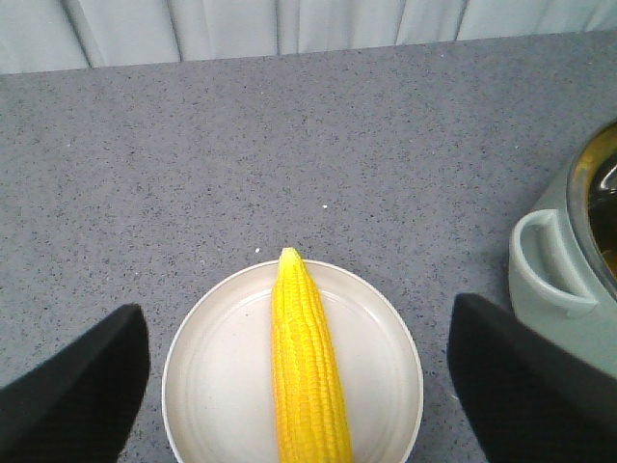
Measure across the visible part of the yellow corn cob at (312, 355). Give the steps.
True span ≈ 4.6 cm
Edge pixels: (272, 360), (334, 353)
Span in the image = sqrt((334 - 272)^2 + (360 - 353)^2) = 62 px
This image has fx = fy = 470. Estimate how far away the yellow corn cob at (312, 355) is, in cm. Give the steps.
Depth = focal length * true span / span in the image = 470 * 4.6 / 62 = 34.9 cm
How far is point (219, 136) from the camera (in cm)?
53.4
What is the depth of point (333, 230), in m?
0.456
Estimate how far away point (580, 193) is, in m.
0.326
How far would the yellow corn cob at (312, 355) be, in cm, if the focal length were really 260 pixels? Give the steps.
Depth = focal length * true span / span in the image = 260 * 4.6 / 62 = 19.3 cm
